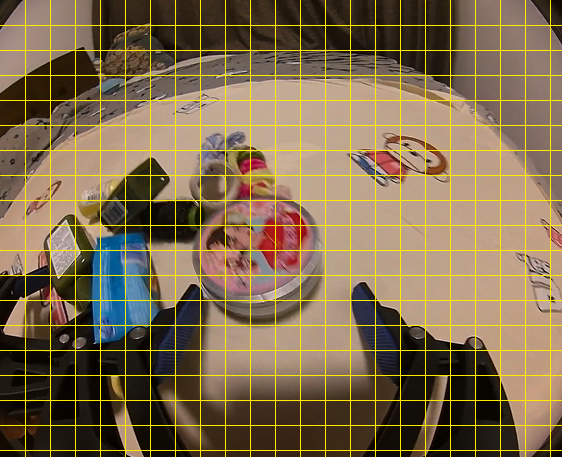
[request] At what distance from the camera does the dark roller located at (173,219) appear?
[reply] ~0.141 m
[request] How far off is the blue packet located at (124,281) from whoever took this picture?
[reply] ~0.103 m
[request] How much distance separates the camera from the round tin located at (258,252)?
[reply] ~0.108 m
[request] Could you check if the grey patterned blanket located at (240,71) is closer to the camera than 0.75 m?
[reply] Yep
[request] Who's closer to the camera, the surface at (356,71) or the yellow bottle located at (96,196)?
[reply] The yellow bottle located at (96,196)
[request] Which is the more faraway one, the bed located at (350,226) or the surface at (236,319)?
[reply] The bed located at (350,226)
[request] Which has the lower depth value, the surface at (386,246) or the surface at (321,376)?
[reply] The surface at (321,376)
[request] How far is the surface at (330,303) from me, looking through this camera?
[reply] ~0.116 m
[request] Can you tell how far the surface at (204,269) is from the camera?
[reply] ~0.105 m
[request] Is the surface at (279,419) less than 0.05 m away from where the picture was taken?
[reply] Nope
